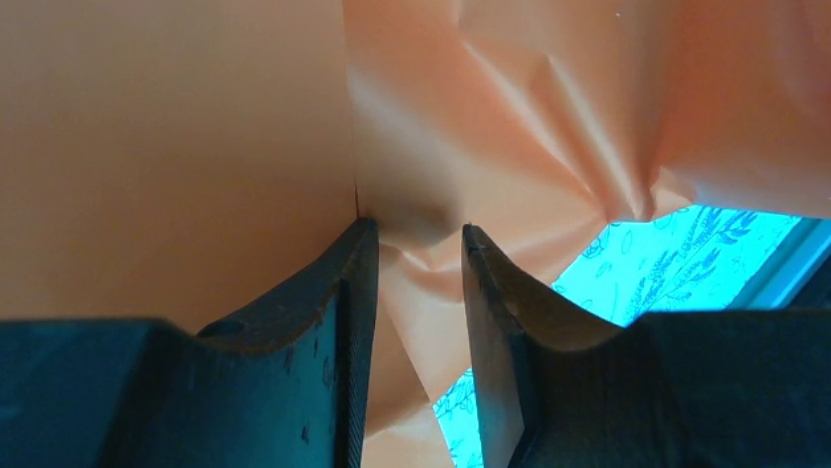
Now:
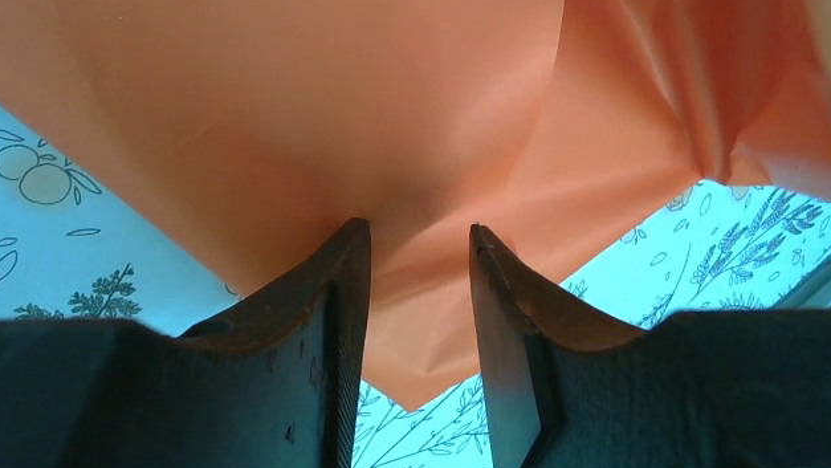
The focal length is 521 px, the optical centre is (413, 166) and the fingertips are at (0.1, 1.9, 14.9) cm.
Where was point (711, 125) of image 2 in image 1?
[615, 168]
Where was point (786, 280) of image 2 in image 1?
[729, 289]
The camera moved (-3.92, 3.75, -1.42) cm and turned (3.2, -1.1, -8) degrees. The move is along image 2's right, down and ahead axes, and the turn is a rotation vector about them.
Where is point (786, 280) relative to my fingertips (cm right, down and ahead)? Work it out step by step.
Same point in image 1: (729, 289)
Lens distortion: small
Corrected for the turn = (729, 289) rotated by (-3.2, 1.1, 8) degrees = (726, 367)
Parallax in y = 367 - 280 = 87 px
Pixels from centre = 367 - 166 = 201 px
Depth = (focal length * move down - pixels from centre * move ahead) / parallax = (521 * 3.75 - 201 * (-1.42)) / 87 = (1953.75 - (-285.42)) / 87 = 2239.17 / 87 = 25.7 cm
Right of the camera ≈ 18.7 cm
Down from the camera ≈ 5.7 cm
Offset = (right, down, depth) - fingertips = (18.7, 5.7, 25.7) - (0.1, 1.9, 14.9) = (18.6, 3.8, 10.8) cm
Would the fingertips close on that exact spot? no
